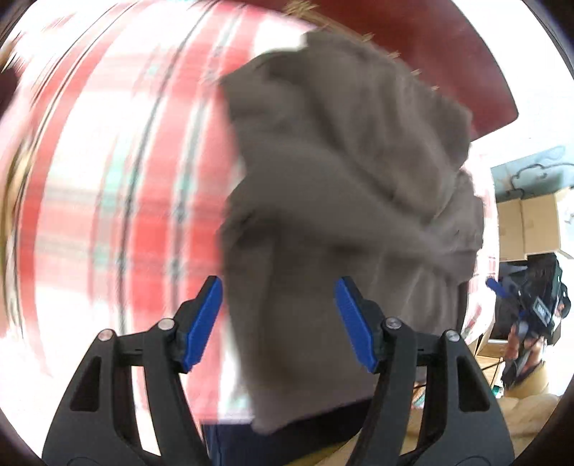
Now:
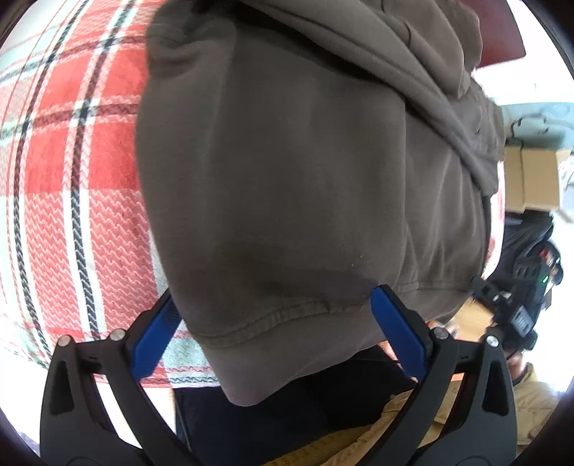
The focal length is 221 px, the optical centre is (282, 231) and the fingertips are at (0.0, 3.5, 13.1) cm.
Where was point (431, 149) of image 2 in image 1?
[404, 271]
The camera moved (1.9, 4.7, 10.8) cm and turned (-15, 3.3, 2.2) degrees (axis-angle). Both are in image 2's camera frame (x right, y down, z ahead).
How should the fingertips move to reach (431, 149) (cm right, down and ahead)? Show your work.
Match in image 1: (404, 271)
Lens distortion: too large to triangulate
Depth: about 15.6 cm
Right of the camera: about 13.5 cm
Down from the camera: about -7.4 cm
Offset = (right, down, depth) - fingertips = (13.5, -7.4, 15.6) - (0.0, 3.5, 13.1) = (13.5, -10.9, 2.5) cm
Between the fingers? no
